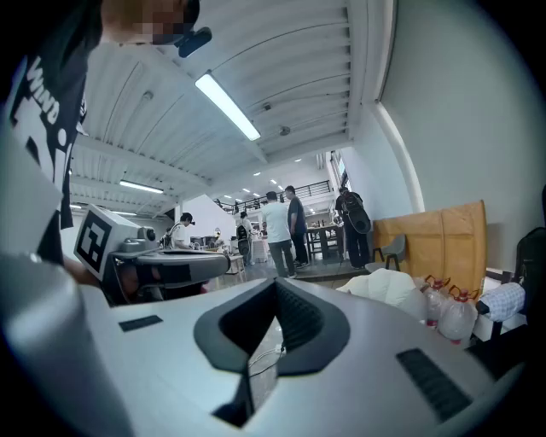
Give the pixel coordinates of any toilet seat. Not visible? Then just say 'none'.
none
420 cm: is the spot at (181, 154) farther than that from the camera?
nope
Find a white seat. Give the pixel, then the depth in centimeters. Not visible? Then just say 'none'.
(380, 287), 85 cm
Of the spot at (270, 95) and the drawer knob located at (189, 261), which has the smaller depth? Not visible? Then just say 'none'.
none
Estimate depth: the spot at (325, 268). (Unit: centimeters) Number only.
238
